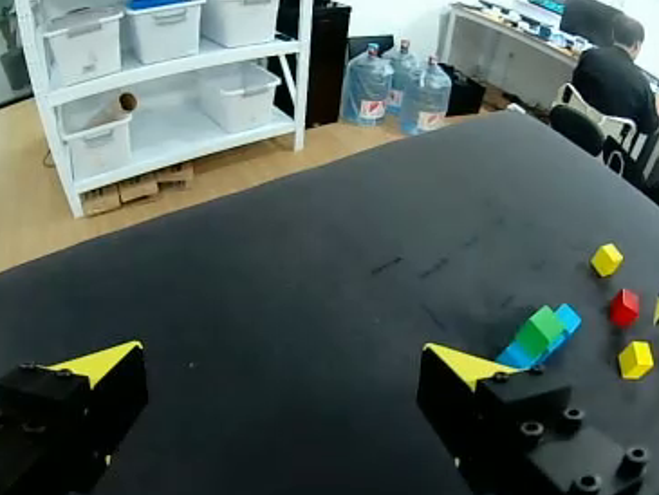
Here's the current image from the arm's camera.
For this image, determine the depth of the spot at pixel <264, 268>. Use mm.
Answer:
378 mm
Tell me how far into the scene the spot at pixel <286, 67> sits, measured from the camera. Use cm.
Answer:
166.8 cm
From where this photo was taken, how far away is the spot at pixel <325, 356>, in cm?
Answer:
31.8 cm
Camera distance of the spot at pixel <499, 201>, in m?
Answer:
0.514 m
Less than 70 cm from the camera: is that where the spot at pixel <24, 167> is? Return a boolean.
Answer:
false
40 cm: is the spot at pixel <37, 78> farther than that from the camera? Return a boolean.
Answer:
true
